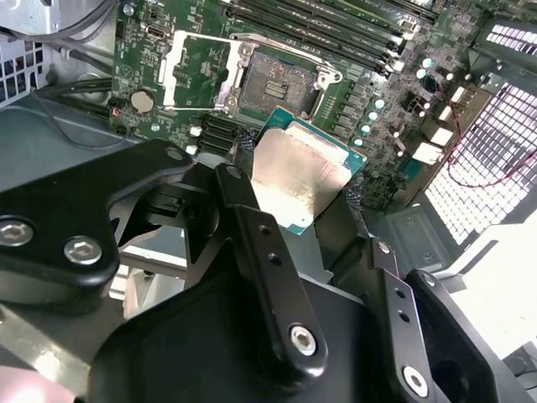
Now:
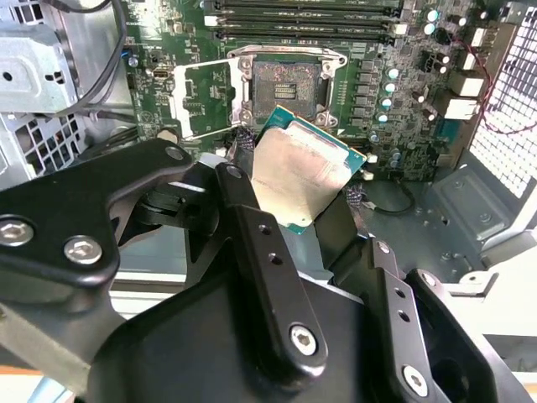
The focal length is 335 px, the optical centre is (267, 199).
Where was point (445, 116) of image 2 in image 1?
[413, 156]
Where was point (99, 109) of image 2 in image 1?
[73, 47]
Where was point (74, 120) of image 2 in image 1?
[40, 50]
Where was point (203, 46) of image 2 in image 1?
[208, 19]
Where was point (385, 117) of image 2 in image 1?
[360, 142]
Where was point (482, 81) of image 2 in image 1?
[451, 133]
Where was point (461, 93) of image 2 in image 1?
[432, 139]
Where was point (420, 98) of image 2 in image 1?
[396, 133]
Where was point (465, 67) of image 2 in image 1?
[440, 117]
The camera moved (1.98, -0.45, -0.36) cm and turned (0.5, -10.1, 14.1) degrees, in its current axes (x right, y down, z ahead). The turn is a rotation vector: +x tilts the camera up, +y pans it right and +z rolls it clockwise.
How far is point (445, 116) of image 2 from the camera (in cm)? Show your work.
In image 1: (413, 156)
Lens distortion: small
Corrected for the turn = (413, 156) rotated by (-0.5, 10.1, -14.1) degrees = (472, 110)
Disparity in x = 472 - 445 = 27 px
Pixels from centre = 472 - 267 = 205 px
Depth = (focal length × move right - pixels from centre × move ahead) / disparity = (335 × 1.98 - 205 × (-0.36)) / 27 = (663.3 - (-73.8)) / 27 = 737.1 / 27 = 27.3 cm
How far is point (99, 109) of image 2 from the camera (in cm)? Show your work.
In image 1: (73, 47)
Lens distortion: small
Corrected for the turn = (73, 47) rotated by (-0.5, 10.1, -14.1) degrees = (118, 104)
Disparity in x = 118 - 99 = 19 px
Pixels from centre = 118 - 267 = -149 px
Depth = (focal length × move right - pixels from centre × move ahead) / disparity = (335 × 1.98 - (-149) × (-0.36)) / 19 = (663.3 - 53.64) / 19 = 609.66 / 19 = 32.1 cm
